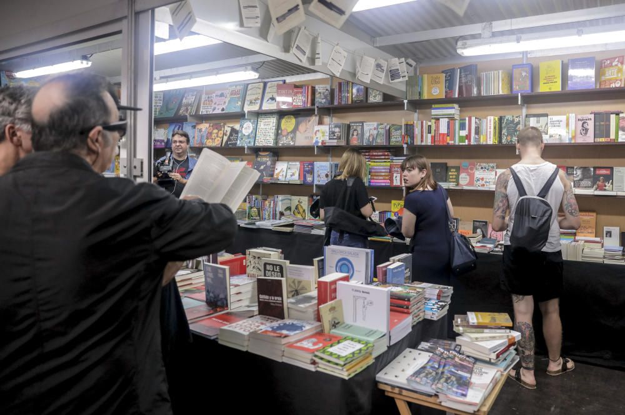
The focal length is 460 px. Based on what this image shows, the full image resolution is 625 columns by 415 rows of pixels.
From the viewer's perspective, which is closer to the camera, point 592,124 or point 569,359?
point 569,359

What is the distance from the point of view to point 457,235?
3.67m

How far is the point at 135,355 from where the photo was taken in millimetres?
1255

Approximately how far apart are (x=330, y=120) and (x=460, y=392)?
493 centimetres

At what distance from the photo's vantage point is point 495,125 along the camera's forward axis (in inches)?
197

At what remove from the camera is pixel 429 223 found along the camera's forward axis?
11.8ft

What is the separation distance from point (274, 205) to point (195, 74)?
252 centimetres

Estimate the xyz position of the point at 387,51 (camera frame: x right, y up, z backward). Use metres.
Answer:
(0.90, 1.86, -5.52)

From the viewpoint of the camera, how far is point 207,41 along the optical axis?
4.10m

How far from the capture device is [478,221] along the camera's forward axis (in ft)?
17.7

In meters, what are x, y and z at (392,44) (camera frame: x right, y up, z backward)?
(0.85, 1.75, -4.95)

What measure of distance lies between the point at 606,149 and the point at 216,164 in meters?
4.60

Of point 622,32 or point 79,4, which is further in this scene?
point 622,32

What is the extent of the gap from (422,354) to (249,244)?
385cm

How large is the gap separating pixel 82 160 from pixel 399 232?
127 inches

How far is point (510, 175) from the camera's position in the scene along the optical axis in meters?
3.44

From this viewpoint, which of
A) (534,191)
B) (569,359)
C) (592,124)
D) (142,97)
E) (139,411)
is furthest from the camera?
(592,124)

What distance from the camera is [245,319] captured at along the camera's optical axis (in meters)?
2.32

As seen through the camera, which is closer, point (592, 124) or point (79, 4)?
point (79, 4)

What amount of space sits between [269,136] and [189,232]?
5426mm

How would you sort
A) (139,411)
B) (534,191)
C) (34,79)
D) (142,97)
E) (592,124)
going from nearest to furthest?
1. (139,411)
2. (142,97)
3. (34,79)
4. (534,191)
5. (592,124)

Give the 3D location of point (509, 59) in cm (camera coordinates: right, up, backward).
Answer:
(222, 167, -520)

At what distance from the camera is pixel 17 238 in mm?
1146
